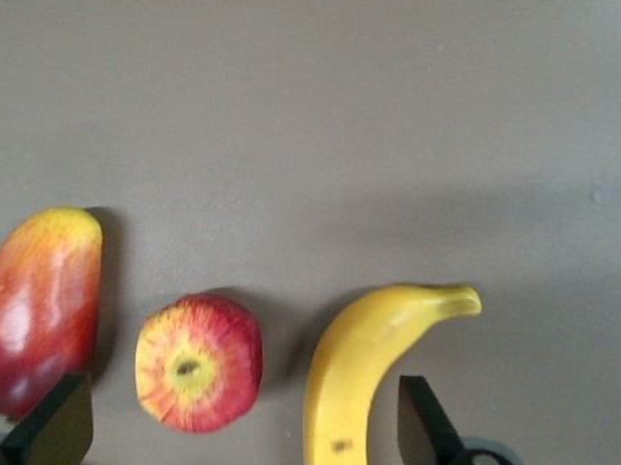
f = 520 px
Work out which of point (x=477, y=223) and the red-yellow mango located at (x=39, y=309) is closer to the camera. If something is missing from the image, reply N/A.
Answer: the red-yellow mango located at (x=39, y=309)
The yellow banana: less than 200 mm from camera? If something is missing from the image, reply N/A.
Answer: nope
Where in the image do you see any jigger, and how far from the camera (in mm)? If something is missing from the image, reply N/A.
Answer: N/A
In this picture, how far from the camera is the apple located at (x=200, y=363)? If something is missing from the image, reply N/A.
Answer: about 260 mm
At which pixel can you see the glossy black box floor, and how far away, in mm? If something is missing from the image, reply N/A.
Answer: N/A
